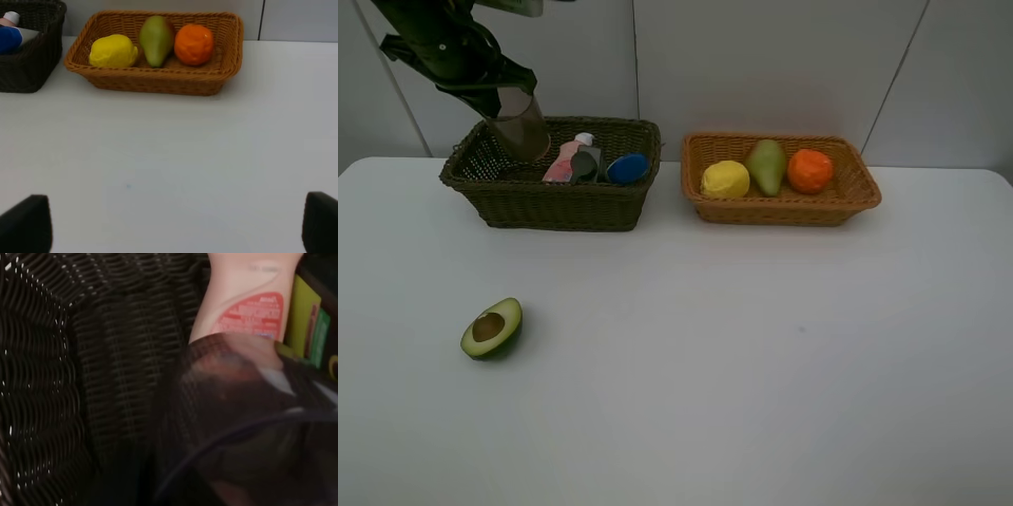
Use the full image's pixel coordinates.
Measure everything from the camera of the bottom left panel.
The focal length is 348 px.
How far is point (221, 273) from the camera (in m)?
0.202
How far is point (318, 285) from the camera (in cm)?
19.0
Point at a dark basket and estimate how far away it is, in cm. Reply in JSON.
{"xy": [51, 354], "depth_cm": 23.3}
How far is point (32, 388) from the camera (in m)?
0.206
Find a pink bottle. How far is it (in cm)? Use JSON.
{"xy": [248, 290], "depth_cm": 19.8}
